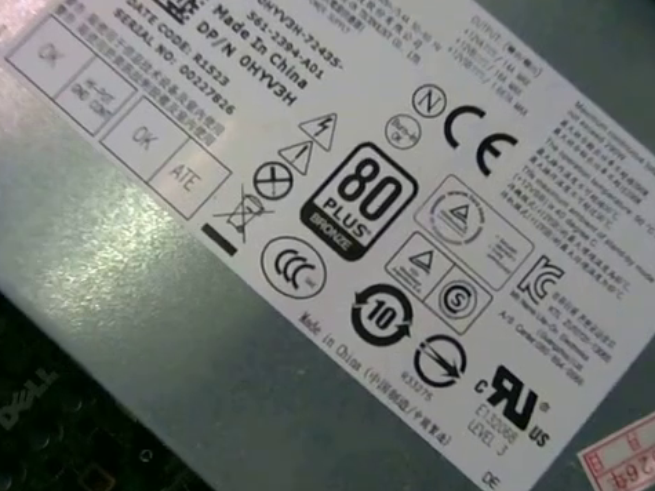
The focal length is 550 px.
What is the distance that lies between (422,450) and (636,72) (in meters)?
0.052

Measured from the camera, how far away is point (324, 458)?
0.059 m

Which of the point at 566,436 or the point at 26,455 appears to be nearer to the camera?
the point at 566,436

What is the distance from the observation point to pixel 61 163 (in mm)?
64

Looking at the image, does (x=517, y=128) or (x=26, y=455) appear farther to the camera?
(x=26, y=455)

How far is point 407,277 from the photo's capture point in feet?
0.203

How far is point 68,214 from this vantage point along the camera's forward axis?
0.064m

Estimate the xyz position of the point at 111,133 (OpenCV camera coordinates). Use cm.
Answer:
(-2.5, -1.3, 6.5)

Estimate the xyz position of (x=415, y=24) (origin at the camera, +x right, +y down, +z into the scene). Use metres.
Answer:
(0.011, -0.026, 0.066)

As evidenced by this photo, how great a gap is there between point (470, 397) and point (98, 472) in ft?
0.582

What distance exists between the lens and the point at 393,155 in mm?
64

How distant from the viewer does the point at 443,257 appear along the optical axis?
62 mm

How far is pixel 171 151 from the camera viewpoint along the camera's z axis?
6.4cm

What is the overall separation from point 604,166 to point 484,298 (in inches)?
0.85

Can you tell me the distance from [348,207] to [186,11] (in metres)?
0.030

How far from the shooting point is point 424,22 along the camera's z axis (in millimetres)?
66

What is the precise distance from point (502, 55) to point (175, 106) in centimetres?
3.9

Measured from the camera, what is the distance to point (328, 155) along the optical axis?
64 mm

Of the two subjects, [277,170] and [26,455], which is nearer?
[277,170]

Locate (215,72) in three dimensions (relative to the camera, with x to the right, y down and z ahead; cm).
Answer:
(-1.3, -2.0, 6.6)
